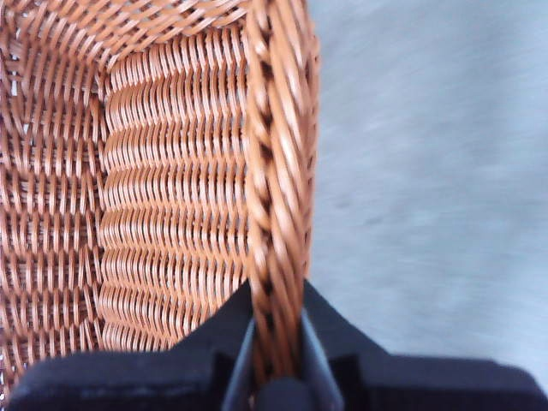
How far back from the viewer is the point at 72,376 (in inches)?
2.11

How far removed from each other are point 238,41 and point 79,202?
0.436 feet

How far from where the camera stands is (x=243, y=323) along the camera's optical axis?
0.302 feet

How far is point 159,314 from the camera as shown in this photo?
210mm

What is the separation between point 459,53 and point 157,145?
211 mm

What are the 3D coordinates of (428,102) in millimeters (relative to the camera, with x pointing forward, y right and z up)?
(271, 103, 71)

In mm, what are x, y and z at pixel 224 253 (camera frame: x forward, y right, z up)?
(189, -28, -24)

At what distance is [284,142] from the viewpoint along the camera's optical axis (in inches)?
3.71

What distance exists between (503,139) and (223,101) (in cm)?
18.5

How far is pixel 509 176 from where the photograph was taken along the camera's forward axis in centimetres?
25.1

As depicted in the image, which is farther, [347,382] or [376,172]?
[376,172]

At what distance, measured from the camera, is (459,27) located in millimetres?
270

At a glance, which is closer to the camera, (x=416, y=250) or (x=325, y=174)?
(x=416, y=250)

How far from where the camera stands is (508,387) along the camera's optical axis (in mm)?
54

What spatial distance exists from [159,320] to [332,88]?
202mm

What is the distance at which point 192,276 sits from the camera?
0.198m

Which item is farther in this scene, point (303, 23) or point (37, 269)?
point (37, 269)

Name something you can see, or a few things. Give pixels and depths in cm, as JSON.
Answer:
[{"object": "wicker basket", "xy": [172, 197], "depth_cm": 20.8}]
